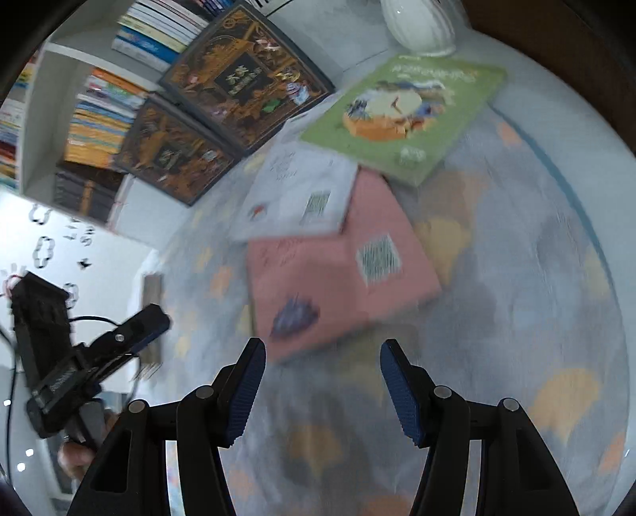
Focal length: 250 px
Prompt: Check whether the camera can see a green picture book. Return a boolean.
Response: True

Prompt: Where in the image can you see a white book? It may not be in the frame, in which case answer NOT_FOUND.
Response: 298,198

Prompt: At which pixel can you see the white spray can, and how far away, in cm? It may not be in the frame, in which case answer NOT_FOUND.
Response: NOT_FOUND

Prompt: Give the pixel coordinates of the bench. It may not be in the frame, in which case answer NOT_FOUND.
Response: NOT_FOUND

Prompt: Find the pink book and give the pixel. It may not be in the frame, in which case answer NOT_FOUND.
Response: 337,274

